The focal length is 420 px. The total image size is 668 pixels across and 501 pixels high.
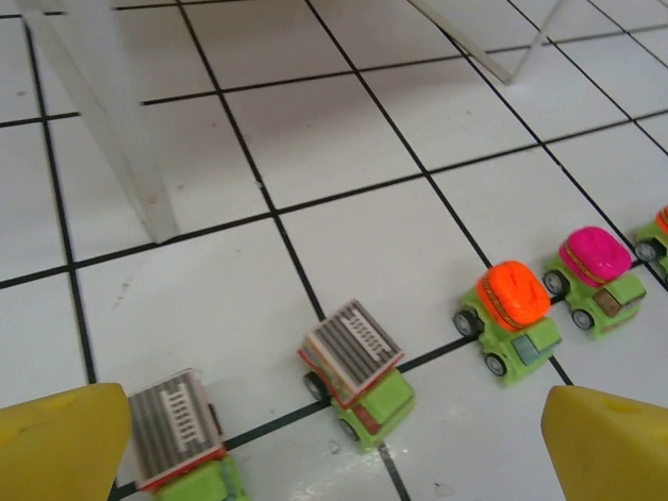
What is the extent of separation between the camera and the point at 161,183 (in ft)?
0.562

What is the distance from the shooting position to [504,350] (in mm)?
190

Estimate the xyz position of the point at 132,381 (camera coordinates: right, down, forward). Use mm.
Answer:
(-83, 54, 171)

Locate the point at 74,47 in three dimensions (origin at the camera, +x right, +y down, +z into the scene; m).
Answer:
(-0.166, -0.131, 0.266)

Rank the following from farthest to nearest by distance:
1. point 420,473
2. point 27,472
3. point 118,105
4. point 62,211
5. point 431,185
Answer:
1. point 431,185
2. point 62,211
3. point 420,473
4. point 118,105
5. point 27,472

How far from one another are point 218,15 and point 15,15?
130 millimetres

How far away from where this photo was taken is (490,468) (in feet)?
0.583

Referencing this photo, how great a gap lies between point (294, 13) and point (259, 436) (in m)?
0.306

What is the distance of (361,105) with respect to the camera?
284 mm

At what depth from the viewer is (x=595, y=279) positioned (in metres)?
0.208

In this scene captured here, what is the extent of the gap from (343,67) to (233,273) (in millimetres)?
183

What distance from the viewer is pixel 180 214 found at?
216 millimetres

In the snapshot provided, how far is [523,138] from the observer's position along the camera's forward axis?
0.297 metres

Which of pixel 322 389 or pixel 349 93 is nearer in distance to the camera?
pixel 322 389

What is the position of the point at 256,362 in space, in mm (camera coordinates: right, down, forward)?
(-34, 49, 184)

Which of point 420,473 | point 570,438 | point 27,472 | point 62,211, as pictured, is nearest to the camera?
point 27,472

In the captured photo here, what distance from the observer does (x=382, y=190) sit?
9.77 inches

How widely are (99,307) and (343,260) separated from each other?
11.6cm

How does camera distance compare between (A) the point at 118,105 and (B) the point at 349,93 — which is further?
(B) the point at 349,93

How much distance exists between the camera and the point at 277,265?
8.30 inches

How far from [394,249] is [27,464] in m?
0.186

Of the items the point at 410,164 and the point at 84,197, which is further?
the point at 410,164

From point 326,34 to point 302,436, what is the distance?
0.284 metres
